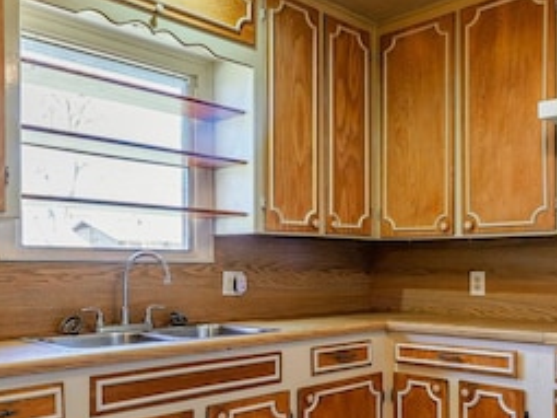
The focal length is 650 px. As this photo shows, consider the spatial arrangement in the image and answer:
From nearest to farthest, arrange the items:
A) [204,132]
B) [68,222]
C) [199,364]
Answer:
[199,364] → [68,222] → [204,132]

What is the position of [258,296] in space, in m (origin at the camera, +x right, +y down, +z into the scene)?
(-0.08, 0.40, 2.95)

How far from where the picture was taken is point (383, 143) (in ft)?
10.6

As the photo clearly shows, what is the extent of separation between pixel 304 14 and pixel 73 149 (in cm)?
120

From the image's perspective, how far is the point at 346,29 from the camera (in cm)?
318

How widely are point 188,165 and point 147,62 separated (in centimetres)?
43

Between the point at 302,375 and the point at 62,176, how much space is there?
3.74ft

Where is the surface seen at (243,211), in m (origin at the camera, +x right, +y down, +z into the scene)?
(-0.14, 0.02, 2.72)

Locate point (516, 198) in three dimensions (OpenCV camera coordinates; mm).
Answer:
(1004, -42, 2690)

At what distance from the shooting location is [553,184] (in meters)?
2.58

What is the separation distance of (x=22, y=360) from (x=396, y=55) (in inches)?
89.5

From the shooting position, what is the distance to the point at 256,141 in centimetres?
272

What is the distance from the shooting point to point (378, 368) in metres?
2.68

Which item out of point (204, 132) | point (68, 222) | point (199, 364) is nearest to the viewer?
point (199, 364)

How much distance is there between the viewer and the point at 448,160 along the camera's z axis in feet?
9.70

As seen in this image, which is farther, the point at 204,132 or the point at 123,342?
the point at 204,132

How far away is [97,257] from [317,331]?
0.86 m

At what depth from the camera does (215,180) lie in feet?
9.51

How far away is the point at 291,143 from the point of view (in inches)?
112

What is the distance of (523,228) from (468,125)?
54cm

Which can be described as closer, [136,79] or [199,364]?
[199,364]

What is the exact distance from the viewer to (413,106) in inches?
123
